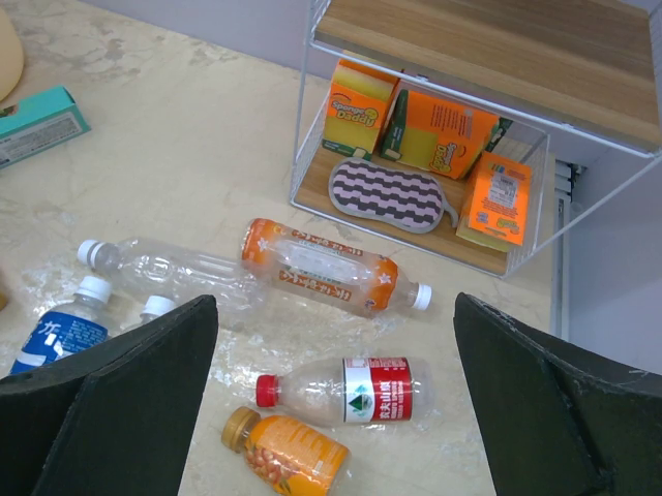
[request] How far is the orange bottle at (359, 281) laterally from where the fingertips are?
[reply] Maybe 2.3 cm right.
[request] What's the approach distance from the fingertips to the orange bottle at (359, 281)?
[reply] 18.0 cm from the fingertips.
